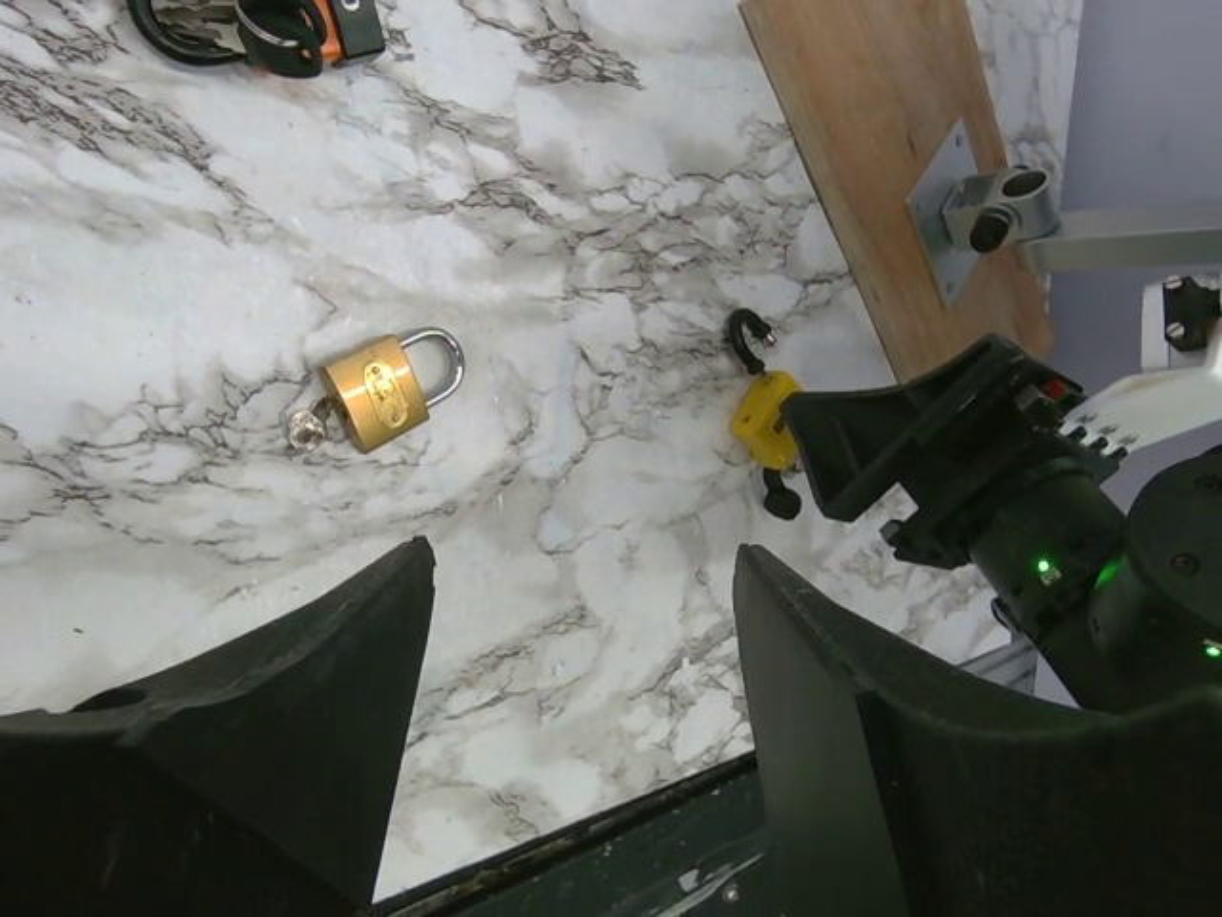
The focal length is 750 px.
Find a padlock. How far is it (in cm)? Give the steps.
Pixel: (379, 400)
Edge pixels: (378, 340), (421, 423)
Apparent size = √((421 − 378)² + (423 − 340)²) = 93 px
Actual size ≈ 3.5 cm
Distance from the camera = focal length × actual size / apparent size = 750 × 3.5 / 93 = 28.2 cm
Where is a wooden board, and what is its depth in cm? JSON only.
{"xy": [875, 77], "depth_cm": 47.2}
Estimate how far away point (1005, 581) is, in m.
0.293
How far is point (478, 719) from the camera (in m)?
0.344
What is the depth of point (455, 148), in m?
0.305
